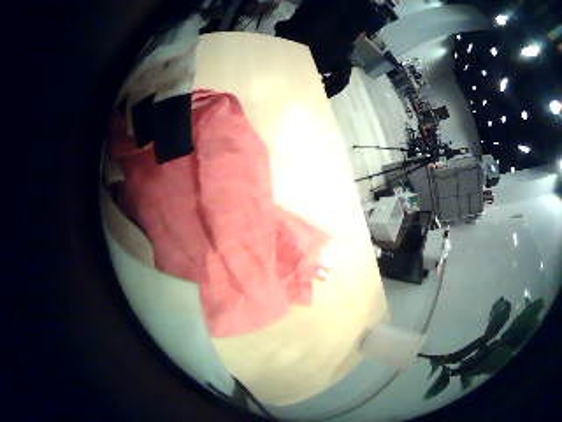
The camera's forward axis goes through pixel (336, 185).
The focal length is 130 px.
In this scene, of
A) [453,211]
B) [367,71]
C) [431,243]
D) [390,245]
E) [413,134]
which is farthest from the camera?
[413,134]

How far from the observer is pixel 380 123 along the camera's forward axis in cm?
238.2

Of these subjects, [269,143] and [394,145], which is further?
[394,145]

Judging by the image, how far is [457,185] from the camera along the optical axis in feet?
4.393

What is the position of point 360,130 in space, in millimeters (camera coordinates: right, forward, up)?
(350, 1844, 809)

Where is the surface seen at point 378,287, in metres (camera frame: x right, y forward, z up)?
(0.144, 0.378, -0.356)

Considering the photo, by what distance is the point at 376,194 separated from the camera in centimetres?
177.3

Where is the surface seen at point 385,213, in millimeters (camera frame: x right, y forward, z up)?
(466, 1214, -268)

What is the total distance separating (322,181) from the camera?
282 millimetres

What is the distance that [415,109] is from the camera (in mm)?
4520

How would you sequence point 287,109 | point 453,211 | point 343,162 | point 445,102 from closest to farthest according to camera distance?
point 287,109 → point 343,162 → point 453,211 → point 445,102

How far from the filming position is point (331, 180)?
11.77 inches

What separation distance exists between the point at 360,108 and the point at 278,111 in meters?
2.146

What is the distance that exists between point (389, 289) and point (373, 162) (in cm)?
164.0

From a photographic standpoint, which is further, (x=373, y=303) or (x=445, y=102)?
(x=445, y=102)

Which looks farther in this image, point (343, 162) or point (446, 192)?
point (446, 192)

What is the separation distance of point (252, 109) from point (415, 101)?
20.899ft

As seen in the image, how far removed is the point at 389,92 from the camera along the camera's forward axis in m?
3.435

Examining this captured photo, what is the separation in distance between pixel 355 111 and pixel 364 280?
2.073m

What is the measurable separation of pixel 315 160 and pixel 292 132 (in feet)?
0.246

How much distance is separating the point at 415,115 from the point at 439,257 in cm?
545.8

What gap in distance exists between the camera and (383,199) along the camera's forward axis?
56.05 inches

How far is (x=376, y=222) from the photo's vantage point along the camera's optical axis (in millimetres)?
1174
